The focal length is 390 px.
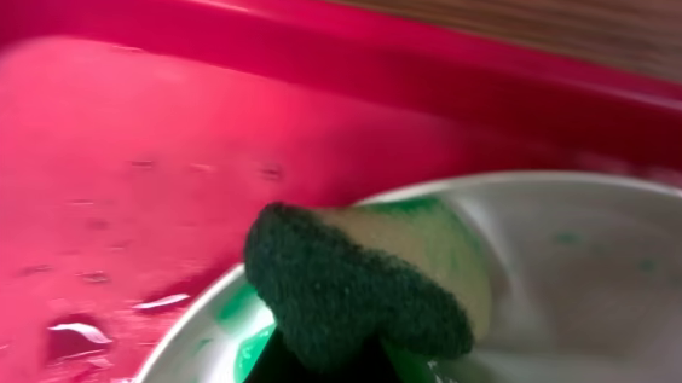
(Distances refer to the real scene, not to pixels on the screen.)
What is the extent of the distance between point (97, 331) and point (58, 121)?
2.16 inches

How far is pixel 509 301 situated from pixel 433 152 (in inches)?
1.56

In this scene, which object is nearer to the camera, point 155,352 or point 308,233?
point 308,233

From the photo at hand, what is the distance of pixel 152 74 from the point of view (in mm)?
84

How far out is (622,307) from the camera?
0.095 meters

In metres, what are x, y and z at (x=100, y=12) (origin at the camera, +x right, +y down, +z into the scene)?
(-0.047, -0.035, 0.074)

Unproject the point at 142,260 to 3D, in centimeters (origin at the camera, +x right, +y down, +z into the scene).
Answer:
(-4.9, 1.7, 9.6)

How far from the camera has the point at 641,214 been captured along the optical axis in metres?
0.087

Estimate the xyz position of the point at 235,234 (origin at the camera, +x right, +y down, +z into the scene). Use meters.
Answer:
(-0.026, 0.011, 0.095)

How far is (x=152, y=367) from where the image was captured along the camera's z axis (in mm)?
99

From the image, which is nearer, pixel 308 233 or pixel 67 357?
pixel 308 233

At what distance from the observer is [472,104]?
0.276ft

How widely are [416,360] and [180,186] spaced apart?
69mm

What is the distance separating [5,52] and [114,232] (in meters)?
0.046

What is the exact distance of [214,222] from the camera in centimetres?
9.4

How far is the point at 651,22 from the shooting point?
0.289 ft

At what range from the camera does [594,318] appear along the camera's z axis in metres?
0.095

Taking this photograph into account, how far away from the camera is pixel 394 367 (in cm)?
6.5

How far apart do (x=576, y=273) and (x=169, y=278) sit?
0.097 m

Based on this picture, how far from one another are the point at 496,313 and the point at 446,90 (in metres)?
0.054
